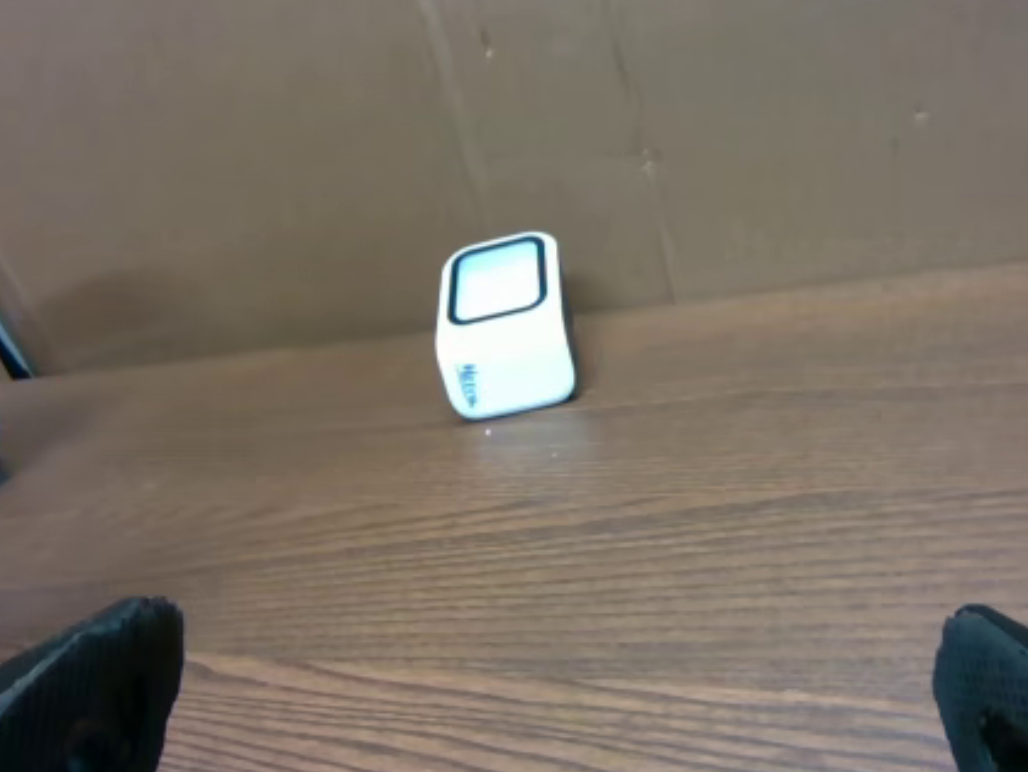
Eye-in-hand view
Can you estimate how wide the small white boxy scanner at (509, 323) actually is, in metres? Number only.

0.093

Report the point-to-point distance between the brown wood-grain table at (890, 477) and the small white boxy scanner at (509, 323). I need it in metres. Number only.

0.257

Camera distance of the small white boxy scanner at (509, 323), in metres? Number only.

0.534

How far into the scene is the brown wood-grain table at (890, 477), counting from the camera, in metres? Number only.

0.392

